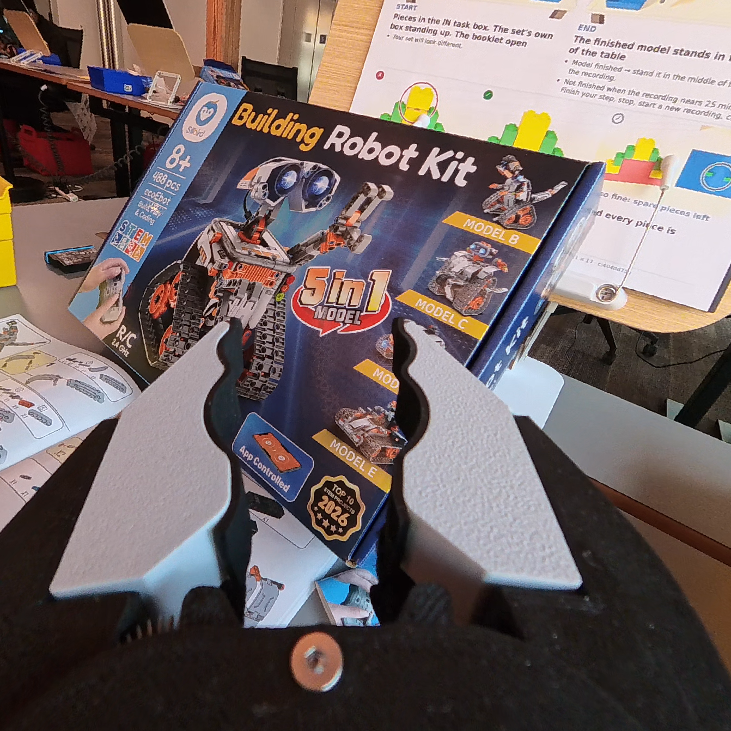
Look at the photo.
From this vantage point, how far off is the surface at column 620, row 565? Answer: The surface at column 620, row 565 sits about 6.9cm away.
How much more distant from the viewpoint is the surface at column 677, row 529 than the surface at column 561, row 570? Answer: Just about 26.7cm.
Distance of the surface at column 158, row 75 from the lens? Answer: Approximately 217.2cm.
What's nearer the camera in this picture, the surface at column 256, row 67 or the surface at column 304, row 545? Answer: Looks like the surface at column 304, row 545.
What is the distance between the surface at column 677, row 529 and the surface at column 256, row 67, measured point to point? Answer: ~369.6cm
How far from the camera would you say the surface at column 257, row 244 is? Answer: Its depth is about 27.7cm.
